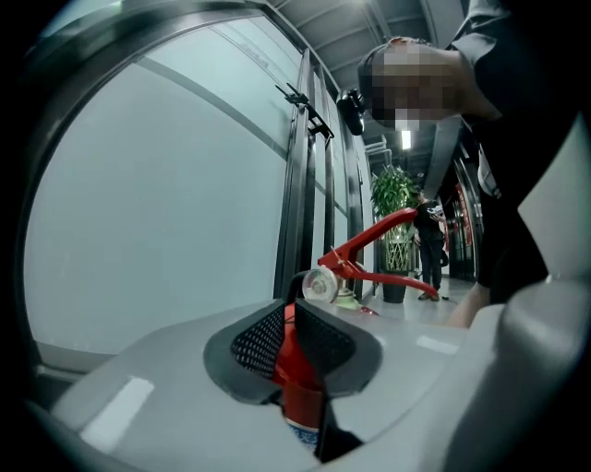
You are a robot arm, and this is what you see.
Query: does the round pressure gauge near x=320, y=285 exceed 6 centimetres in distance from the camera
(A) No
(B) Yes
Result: (B)
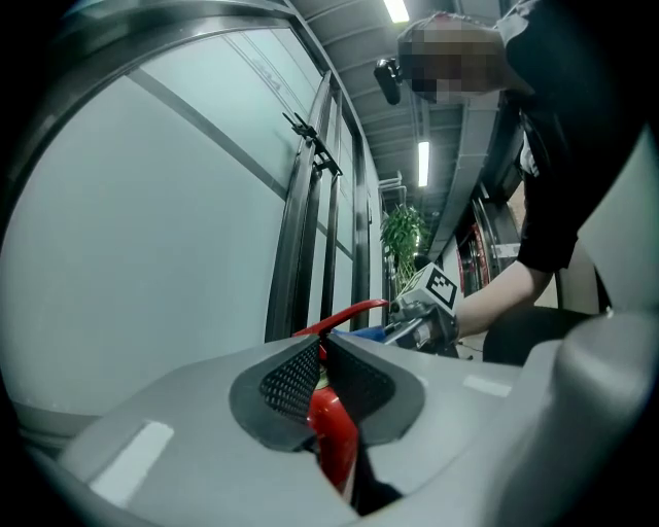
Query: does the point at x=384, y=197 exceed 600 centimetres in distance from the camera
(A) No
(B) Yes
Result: (A)
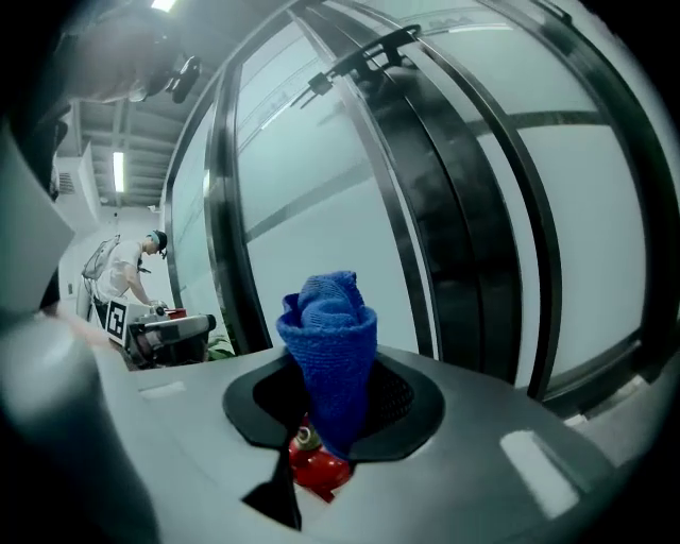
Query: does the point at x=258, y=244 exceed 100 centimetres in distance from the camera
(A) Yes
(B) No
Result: (B)
